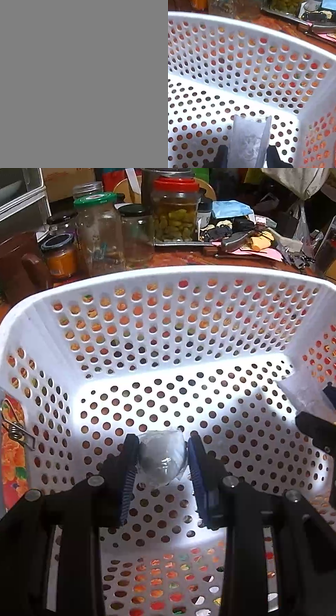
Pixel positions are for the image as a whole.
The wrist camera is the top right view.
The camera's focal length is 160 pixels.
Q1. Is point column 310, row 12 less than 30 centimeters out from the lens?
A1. no

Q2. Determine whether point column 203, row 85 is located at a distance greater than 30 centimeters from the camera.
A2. no

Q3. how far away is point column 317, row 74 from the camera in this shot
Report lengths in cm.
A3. Estimated at 16.2 centimeters.

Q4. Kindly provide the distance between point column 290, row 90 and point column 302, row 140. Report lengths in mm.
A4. The distance is about 70 millimeters.

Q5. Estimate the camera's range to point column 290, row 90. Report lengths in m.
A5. I'd estimate 0.196 meters.

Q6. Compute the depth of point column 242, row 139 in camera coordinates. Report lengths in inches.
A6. Roughly 5.0 inches.

